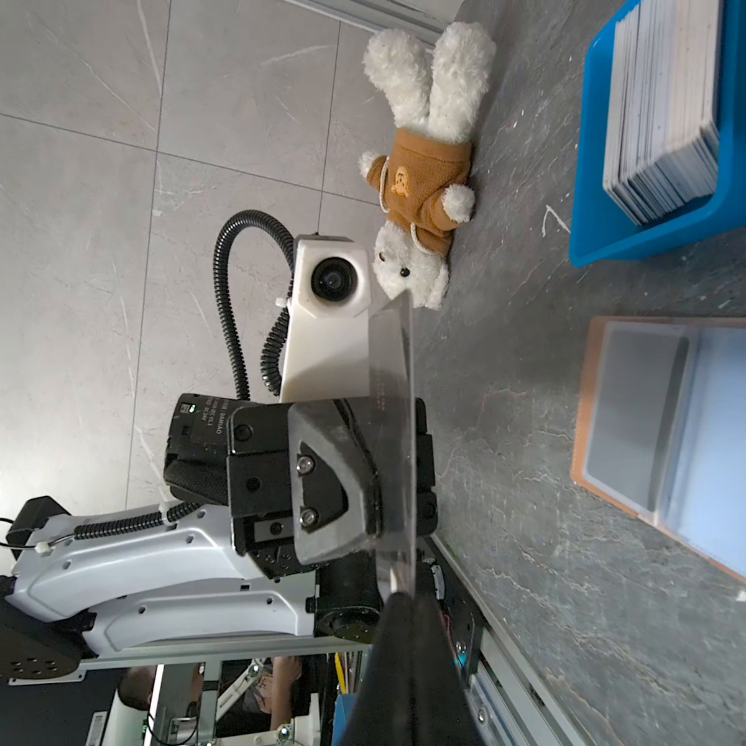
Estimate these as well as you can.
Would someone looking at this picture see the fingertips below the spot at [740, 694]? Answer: No.
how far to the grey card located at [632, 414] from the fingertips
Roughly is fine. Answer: Approximately 19 cm.
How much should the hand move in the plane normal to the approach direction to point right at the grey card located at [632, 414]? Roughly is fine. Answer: Right 13 cm / down 4 cm.
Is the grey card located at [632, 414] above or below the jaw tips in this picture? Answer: Above.
